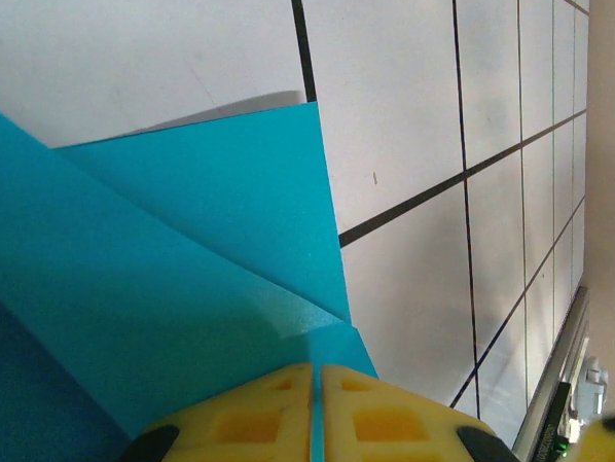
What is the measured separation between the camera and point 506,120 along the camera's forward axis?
22.8cm

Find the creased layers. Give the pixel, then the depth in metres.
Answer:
[168,265], 0.069 metres

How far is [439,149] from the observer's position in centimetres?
16.1

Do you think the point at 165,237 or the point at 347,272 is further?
the point at 347,272

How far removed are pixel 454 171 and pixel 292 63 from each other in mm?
103

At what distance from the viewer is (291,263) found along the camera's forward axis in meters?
0.094

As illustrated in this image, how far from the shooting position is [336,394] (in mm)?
74

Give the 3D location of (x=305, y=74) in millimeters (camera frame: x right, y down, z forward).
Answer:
(0, -38, 100)

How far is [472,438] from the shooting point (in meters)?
0.060

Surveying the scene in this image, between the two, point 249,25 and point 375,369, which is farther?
point 375,369

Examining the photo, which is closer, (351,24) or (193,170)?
(193,170)

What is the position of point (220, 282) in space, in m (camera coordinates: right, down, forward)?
(-0.016, 0.010, 0.077)

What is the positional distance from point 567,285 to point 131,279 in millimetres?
469

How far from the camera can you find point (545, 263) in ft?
1.089

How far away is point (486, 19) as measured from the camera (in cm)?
19.6

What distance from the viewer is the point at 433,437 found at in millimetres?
61

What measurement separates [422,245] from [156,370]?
0.365ft

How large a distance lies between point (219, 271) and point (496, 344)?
21.1cm
